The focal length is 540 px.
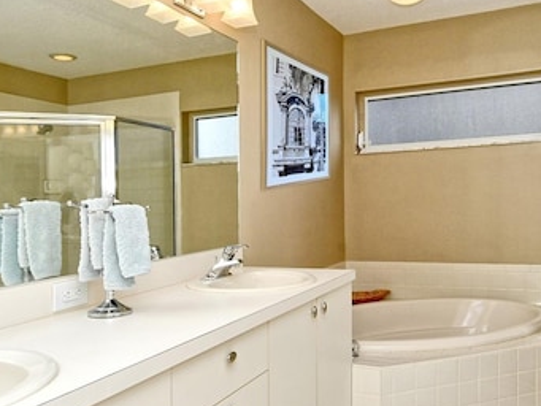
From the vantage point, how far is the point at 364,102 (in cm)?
379

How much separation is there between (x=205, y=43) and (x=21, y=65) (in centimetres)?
89

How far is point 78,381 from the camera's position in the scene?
0.93m

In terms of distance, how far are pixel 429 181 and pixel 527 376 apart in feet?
4.77

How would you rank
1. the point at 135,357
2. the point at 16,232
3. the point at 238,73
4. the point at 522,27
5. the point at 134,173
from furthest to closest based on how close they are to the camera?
1. the point at 522,27
2. the point at 238,73
3. the point at 134,173
4. the point at 16,232
5. the point at 135,357

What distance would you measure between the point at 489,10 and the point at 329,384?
8.34 ft

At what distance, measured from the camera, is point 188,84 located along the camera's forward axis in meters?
2.17

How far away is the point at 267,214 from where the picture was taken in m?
2.74

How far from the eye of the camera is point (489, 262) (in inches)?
133

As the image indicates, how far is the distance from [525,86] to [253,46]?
1.84 m

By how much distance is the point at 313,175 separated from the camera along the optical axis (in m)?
3.25

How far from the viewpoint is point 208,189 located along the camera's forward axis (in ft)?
7.47

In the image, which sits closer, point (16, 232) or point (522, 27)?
point (16, 232)

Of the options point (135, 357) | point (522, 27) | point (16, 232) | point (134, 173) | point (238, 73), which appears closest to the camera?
point (135, 357)

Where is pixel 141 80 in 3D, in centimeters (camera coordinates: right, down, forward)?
(-45, -44, 194)

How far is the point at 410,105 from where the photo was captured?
3662mm

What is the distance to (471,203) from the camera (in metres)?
3.41

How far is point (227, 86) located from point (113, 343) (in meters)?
1.46

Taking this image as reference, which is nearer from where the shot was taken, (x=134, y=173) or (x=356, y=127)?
(x=134, y=173)

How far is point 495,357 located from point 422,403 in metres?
0.41

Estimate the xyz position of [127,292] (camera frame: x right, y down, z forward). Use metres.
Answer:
(-0.47, 0.30, 1.80)

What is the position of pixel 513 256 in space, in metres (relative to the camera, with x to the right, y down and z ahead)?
(1.52, 0.33, 3.31)
